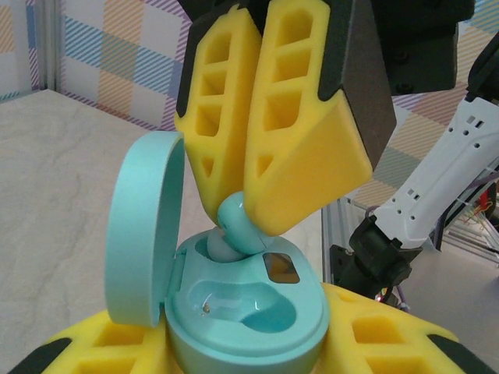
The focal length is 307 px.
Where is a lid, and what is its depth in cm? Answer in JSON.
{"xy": [144, 226], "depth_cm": 5.2}
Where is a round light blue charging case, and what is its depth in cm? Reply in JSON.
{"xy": [249, 312], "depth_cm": 7.1}
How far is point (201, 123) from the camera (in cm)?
9.6
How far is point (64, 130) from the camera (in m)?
0.616
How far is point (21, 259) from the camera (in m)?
0.373
